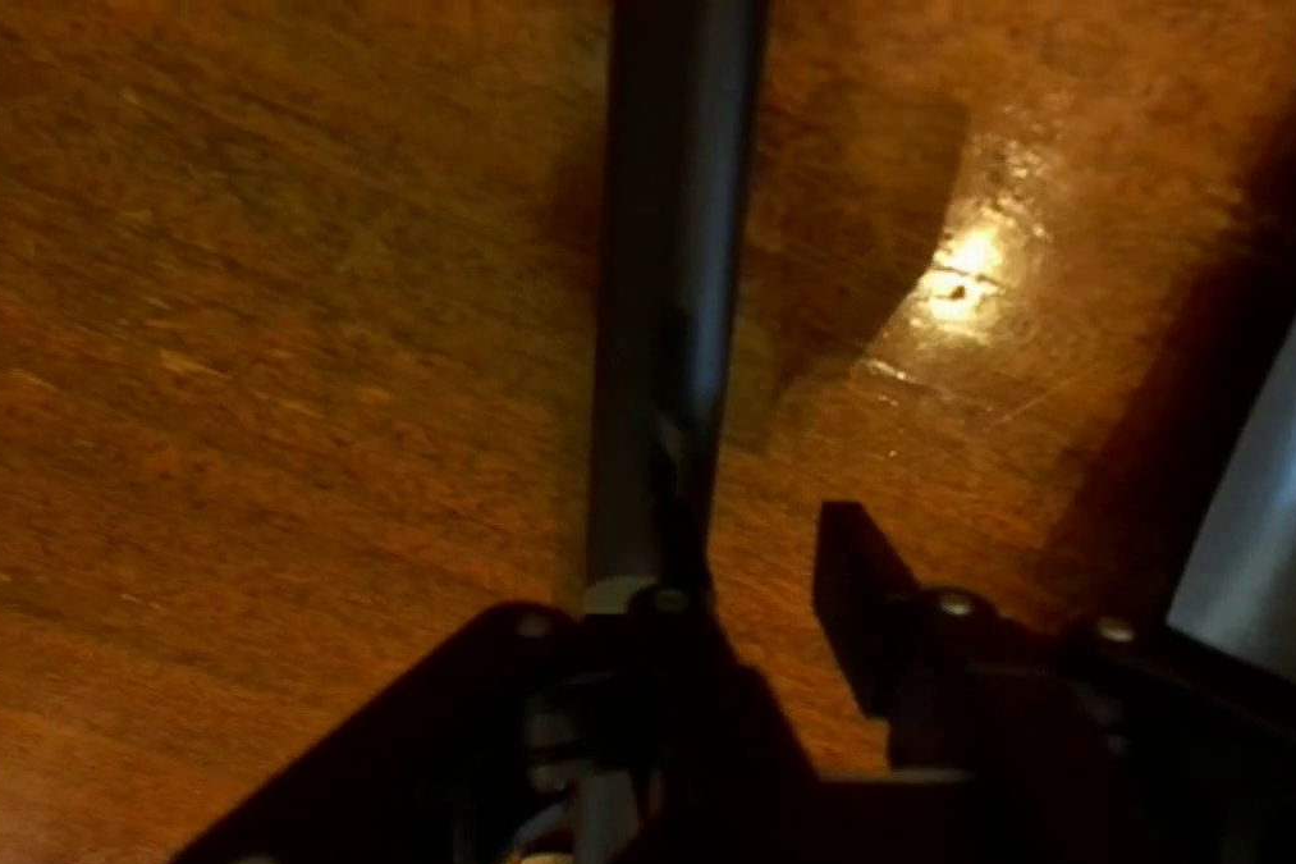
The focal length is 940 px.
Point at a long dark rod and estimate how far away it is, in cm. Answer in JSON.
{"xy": [686, 42], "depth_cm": 12.9}
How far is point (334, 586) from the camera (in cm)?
22.9
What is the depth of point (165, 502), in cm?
21.9
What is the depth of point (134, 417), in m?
0.209
